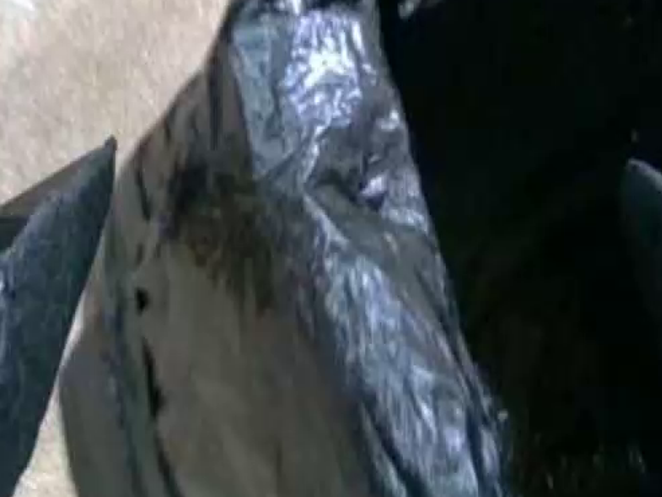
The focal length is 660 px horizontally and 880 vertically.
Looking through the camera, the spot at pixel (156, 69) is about 43 centimeters away.
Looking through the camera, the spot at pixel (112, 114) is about 41 centimeters away.
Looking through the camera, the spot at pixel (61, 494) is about 35 centimeters away.
